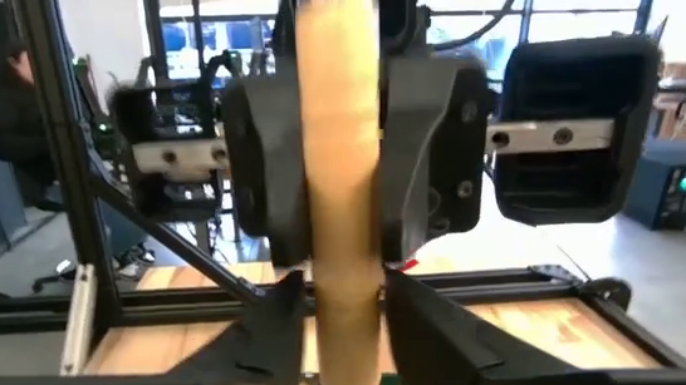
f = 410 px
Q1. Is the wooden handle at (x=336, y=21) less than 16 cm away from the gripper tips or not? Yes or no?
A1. yes

